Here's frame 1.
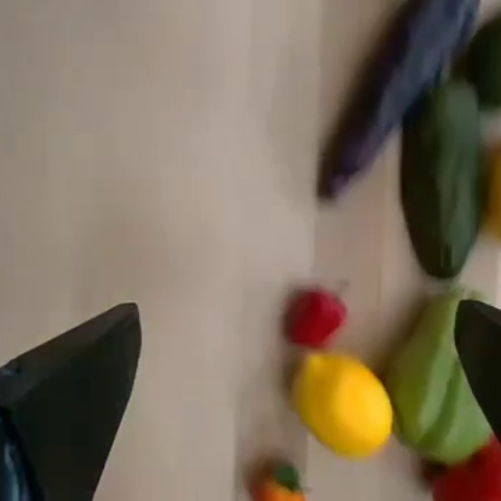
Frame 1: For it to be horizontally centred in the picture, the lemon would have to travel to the left.
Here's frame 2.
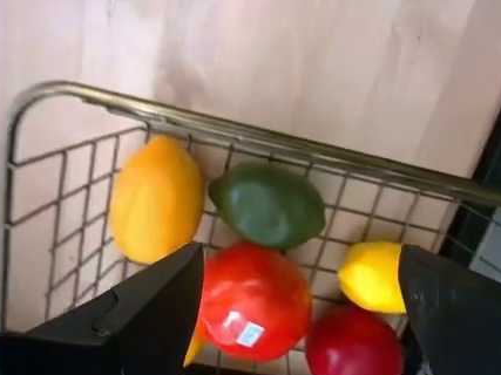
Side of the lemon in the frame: right.
